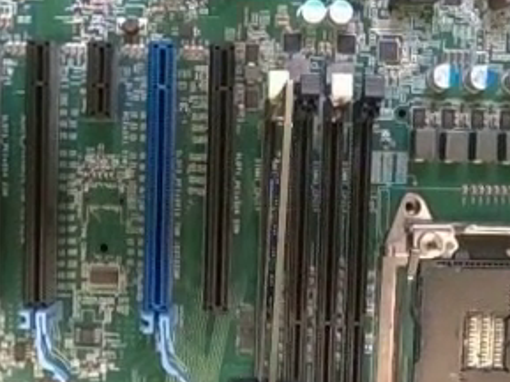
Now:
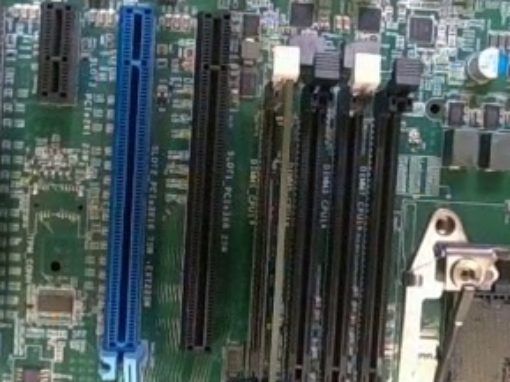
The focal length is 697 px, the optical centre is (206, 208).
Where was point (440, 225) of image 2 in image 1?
[409, 207]
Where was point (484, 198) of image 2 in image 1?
[444, 184]
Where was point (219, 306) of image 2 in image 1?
[233, 276]
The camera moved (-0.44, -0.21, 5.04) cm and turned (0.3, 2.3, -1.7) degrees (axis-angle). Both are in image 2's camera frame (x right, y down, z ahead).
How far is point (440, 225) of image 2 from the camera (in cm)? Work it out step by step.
Same point in image 1: (409, 207)
Lens distortion: small
Without the rotation = (409, 207) rotated by (-0.3, -2.3, 1.7) degrees = (379, 216)
Shift in x = 379 - 440 = -61 px
Pixels from centre = 379 - 206 = 173 px
Depth = (focal length * move right - pixels from centre * move ahead) / shift = (697 * (-0.44) - 173 * 5.04) / (-61) = (-306.68 - 871.92) / (-61) = -1178.6 / (-61) = 19.3 cm
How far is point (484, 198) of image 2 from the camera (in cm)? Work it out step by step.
Same point in image 1: (444, 184)
Lens distortion: small
Without the rotation = (444, 184) rotated by (-0.3, -2.3, 1.7) degrees = (414, 195)
Shift in x = 414 - 484 = -70 px
Pixels from centre = 414 - 206 = 208 px
Depth = (focal length * move right - pixels from centre * move ahead) / shift = (697 * (-0.44) - 208 * 5.04) / (-70) = (-306.68 - 1048.32) / (-70) = -1355 / (-70) = 19.4 cm
